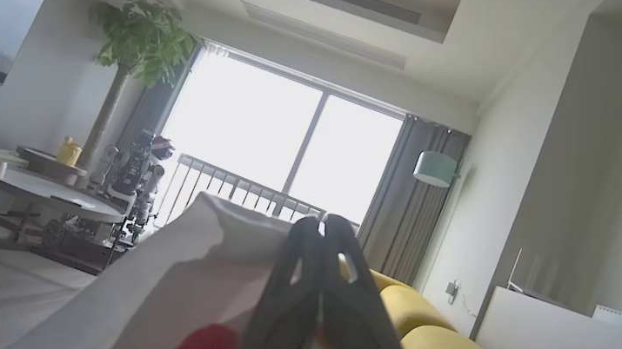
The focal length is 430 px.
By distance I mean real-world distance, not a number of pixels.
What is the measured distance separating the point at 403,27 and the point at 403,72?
0.767m

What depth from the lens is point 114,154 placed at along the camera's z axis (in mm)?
2821

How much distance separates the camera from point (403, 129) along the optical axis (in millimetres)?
3586

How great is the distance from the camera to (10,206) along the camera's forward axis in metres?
2.758

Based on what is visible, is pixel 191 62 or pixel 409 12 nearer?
pixel 409 12

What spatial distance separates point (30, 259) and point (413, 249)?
2637mm

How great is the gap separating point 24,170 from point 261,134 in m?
1.850

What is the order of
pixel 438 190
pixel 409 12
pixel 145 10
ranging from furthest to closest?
pixel 438 190
pixel 145 10
pixel 409 12

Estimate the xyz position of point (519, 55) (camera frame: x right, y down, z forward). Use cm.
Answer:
(123.5, -70.5, 250.6)

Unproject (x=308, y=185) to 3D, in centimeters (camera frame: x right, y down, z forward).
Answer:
(-1.8, 9.7, 381.1)

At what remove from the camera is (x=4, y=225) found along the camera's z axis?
2.715 metres

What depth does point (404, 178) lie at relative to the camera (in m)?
3.563

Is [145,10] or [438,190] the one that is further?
[438,190]

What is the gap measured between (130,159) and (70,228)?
2.020ft

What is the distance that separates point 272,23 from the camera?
10.976 ft

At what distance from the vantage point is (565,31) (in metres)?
1.932

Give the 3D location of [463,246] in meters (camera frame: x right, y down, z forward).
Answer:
(0.833, 0.397, 2.377)

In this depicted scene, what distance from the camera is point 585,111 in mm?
1670

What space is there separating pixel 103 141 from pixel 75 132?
205 mm

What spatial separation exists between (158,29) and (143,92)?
960mm

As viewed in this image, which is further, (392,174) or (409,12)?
(392,174)

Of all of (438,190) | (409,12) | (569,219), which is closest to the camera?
(569,219)

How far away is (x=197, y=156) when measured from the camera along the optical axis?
3933 millimetres
